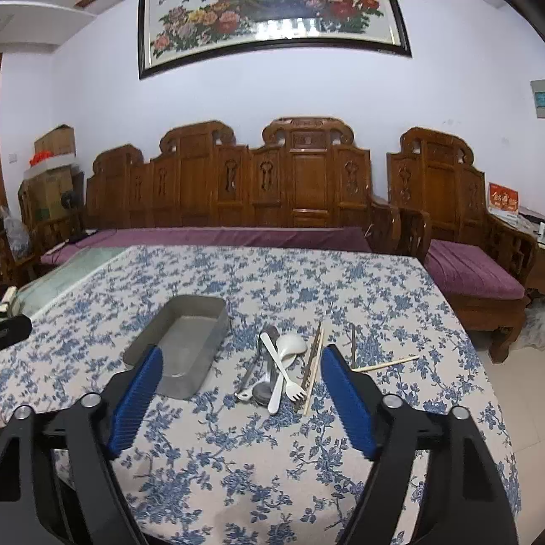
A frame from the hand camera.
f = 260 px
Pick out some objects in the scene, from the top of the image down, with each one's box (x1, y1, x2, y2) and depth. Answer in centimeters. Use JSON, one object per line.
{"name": "carved wooden sofa", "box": [85, 117, 400, 253], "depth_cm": 131.4}
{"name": "cardboard box", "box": [34, 125, 76, 156], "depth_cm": 156.2}
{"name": "cardboard box", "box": [18, 166, 73, 228], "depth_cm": 151.3}
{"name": "wooden armchair", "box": [365, 195, 402, 254], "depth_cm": 90.1}
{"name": "wooden armchair", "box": [31, 209, 84, 256], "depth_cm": 149.1}
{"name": "purple seat cushion", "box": [41, 227, 371, 265], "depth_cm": 117.4}
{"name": "gray plastic tray", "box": [123, 295, 229, 400], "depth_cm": 49.3}
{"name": "white plastic fork", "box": [260, 332, 307, 401], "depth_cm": 34.5}

